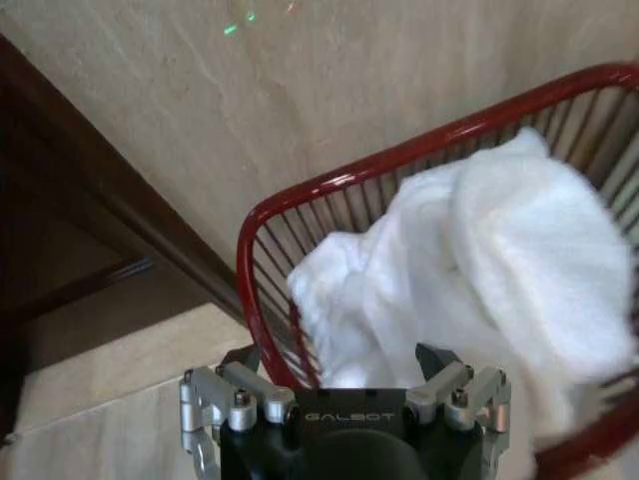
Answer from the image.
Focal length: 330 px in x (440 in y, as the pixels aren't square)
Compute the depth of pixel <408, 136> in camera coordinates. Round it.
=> 14 in.
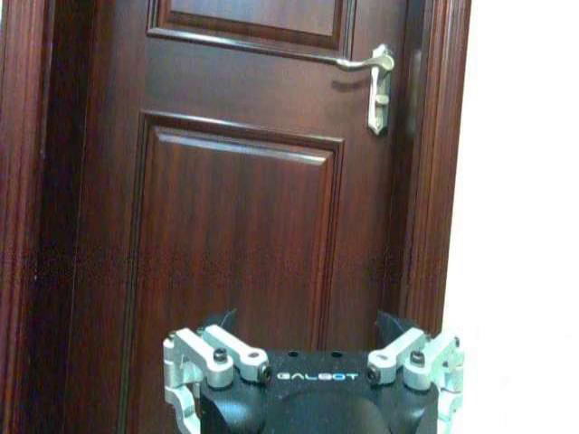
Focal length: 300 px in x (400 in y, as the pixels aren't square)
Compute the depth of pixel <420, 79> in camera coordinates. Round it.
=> 22 in.
